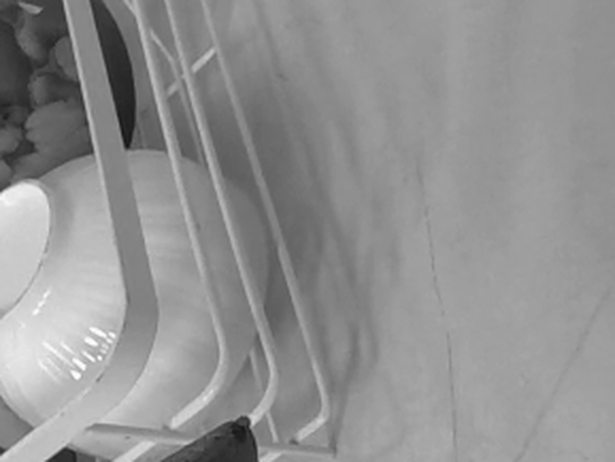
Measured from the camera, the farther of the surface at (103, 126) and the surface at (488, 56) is the surface at (488, 56).
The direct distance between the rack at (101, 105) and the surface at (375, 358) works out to 12.1 centimeters.
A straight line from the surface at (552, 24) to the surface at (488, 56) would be 2.8 centimeters long.
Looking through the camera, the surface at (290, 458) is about 34.0 centimeters away.
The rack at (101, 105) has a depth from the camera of 30.1 centimeters.
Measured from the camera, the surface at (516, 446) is 27.7 centimeters away.
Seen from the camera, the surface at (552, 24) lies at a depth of 33.5 centimeters.
